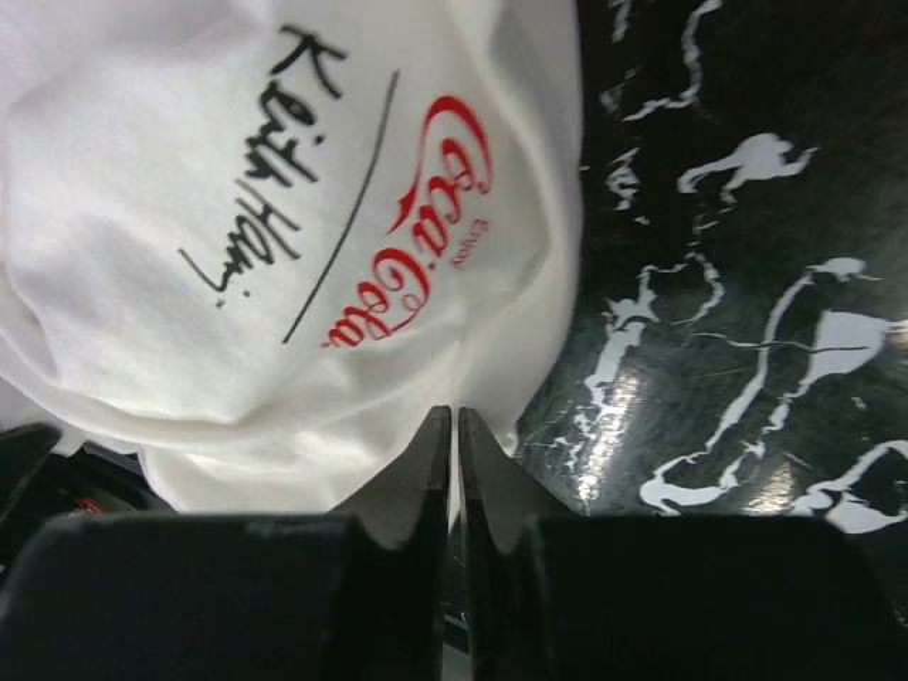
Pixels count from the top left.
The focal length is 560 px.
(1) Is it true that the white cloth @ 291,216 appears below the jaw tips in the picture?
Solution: No.
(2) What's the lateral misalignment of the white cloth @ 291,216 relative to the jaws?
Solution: For the white cloth @ 291,216: 2.9 cm left.
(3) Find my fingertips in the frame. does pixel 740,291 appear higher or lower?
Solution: Pixel 740,291 is higher in the frame.
